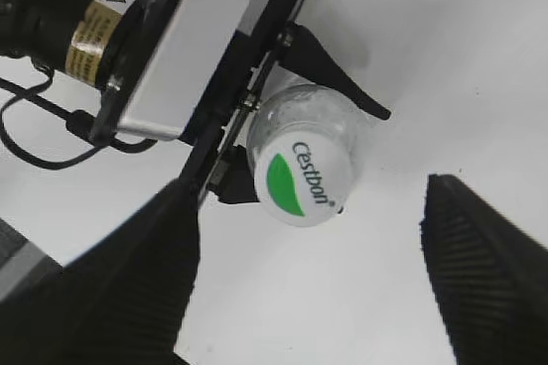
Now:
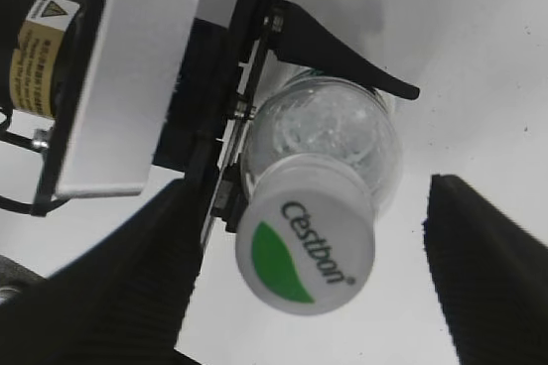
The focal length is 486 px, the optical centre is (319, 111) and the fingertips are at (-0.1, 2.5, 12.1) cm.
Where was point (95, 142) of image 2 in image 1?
[157, 93]
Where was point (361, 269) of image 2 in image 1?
[340, 196]
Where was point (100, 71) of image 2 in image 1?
[171, 43]
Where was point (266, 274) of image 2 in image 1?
[275, 192]
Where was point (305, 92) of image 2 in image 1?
[305, 91]
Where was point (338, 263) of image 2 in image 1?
[324, 189]
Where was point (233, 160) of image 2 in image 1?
[232, 146]
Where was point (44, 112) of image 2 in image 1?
[88, 77]
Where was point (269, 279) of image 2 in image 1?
[276, 196]
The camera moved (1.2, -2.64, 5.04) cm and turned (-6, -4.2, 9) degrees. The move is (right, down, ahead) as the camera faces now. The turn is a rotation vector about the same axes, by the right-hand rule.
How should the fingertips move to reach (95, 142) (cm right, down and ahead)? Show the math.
Same point in image 1: (157, 93)
Lens distortion: small
Corrected for the turn = (157, 93) rotated by (6, 4.2, -9) degrees = (190, 65)
Parallax in x = 190 − 95 = 95 px
Pixels from centre = 190 − 319 = -129 px
Depth = (focal length × move right − pixels from centre × move ahead) / parallax = (486 × 1.2 − (-129) × 5.04) / 95 = (583.2 − (-650.16)) / 95 = 1233.36 / 95 = 13.0 cm
Right of the camera = (x − centre x) × depth / focal length = (95 − 319) × 13.0 / 486 = -6.0 cm
Down from the camera = (y − centre y) × depth / focal length = (142 − 111) × 13.0 / 486 = 0.8 cm
Offset = (right, down, depth) − fingertips = (-6.0, 0.8, 13.0) − (-0.1, 2.5, 12.1) = (-5.9, -1.7, 0.9) cm
Between the fingers? no
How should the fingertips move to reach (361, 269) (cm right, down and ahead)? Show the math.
Same point in image 1: (340, 196)
Lens distortion: small
Corrected for the turn = (340, 196) rotated by (6, 4.2, -9) degrees = (384, 138)
Parallax in y = 138 − 269 = -131 px
Pixels from centre = 138 − 111 = 27 px
Depth = (focal length × move down − pixels from centre × move ahead) / parallax = (486 × (-2.64) − 27 × 5.04) / (-131) = (-1283.04 − 136.08) / (-131) = -1419.12 / (-131) = 10.8 cm
Right of the camera = (x − centre x) × depth / focal length = (361 − 319) × 10.8 / 486 = 0.9 cm
Down from the camera = (y − centre y) × depth / focal length = (269 − 111) × 10.8 / 486 = 3.5 cm
Offset = (right, down, depth) − fingertips = (0.9, 3.5, 10.8) − (-0.1, 2.5, 12.1) = (1.0, 1.0, -1.3) cm
Between the fingers? yes
